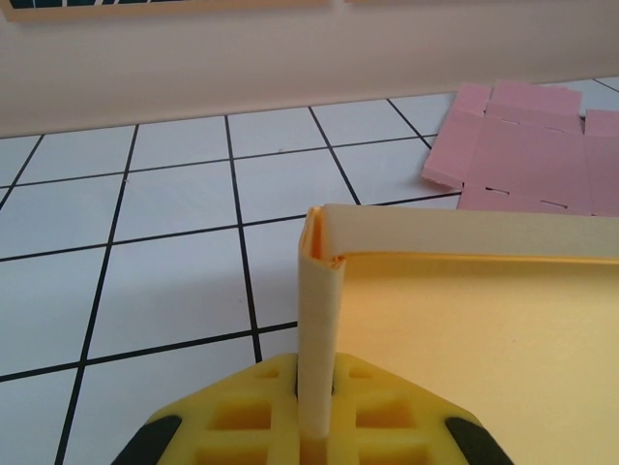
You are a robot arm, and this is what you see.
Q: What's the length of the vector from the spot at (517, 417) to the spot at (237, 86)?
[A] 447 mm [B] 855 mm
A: [A]
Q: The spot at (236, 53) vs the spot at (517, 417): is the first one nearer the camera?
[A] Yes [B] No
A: [B]
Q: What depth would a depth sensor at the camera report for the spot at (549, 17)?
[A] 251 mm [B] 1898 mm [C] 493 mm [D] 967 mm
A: [C]
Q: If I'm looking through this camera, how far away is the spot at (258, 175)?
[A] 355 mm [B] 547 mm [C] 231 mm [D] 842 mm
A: [A]
